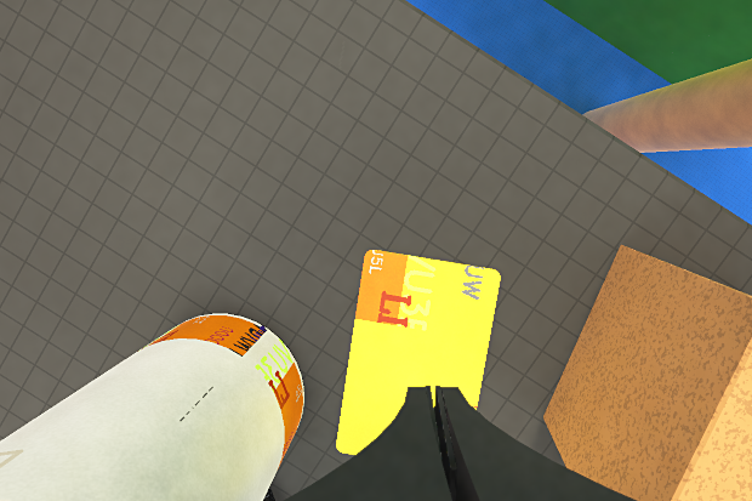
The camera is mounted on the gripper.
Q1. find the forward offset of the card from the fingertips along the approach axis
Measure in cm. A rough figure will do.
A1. 9 centimeters

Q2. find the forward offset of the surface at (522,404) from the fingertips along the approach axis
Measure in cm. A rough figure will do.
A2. 9 centimeters

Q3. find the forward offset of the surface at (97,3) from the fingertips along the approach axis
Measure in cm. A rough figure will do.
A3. 10 centimeters

